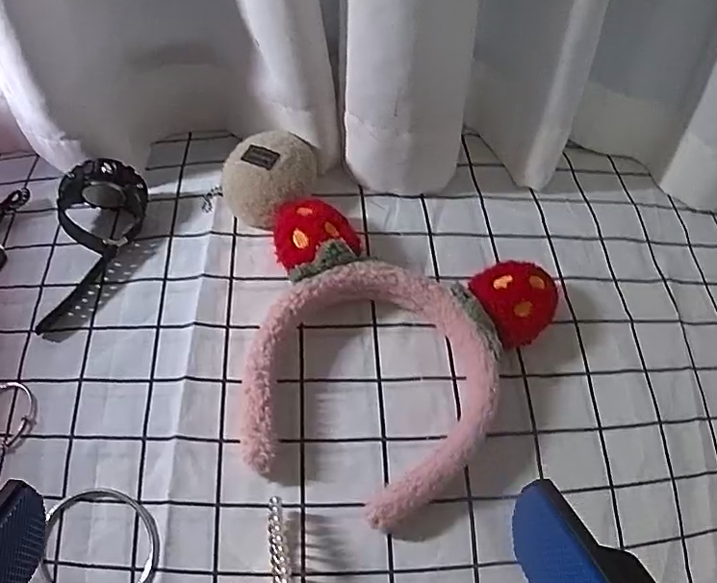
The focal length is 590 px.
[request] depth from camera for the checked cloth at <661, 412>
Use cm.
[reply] Depth: 35.4 centimeters.
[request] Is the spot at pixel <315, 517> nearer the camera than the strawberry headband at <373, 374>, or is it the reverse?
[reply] The closer one is the spot at pixel <315, 517>.
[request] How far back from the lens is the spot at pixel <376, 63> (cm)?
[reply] Somewhere near 35.4 centimeters.
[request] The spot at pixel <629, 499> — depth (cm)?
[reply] About 31.8 centimeters.
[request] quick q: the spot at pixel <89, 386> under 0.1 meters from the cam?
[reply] No
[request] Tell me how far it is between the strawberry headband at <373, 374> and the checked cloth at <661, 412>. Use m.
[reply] Estimated: 0.197 meters.
